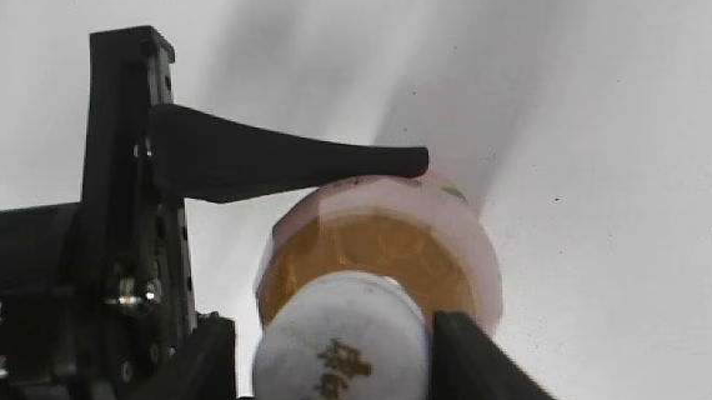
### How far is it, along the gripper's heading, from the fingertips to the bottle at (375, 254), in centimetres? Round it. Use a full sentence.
To be level with the bottle, the gripper must still advance 2 cm.

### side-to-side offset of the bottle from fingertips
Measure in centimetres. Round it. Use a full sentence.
The horizontal offset in the image from the tool tip to the bottle is 1 cm right.

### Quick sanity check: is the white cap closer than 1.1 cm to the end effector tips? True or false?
False.

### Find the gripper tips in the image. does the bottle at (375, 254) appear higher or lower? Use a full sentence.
In the image, the bottle at (375, 254) appears higher than the gripper tips.

